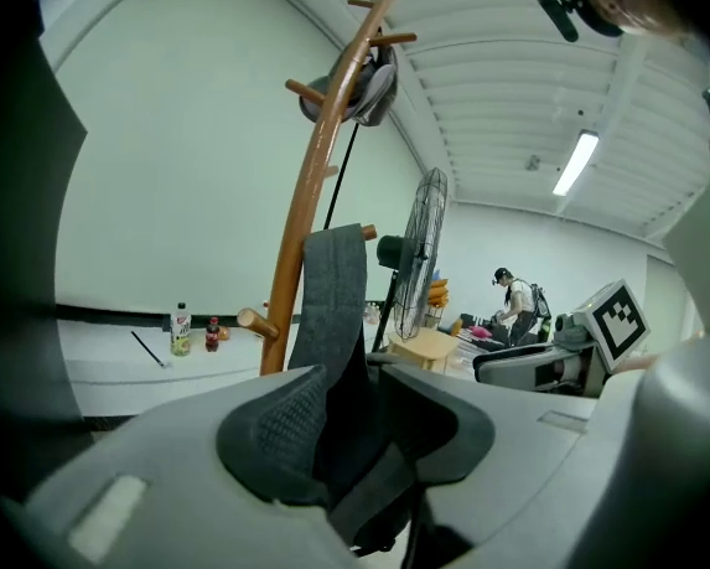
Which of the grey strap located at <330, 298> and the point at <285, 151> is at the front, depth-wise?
The grey strap located at <330, 298>
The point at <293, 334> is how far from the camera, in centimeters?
122.5 cm
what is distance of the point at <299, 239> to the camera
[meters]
0.207 m
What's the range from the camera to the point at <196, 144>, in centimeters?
53.6 cm
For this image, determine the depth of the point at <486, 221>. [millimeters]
2862 mm
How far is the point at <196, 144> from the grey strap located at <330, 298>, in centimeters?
97.0 cm
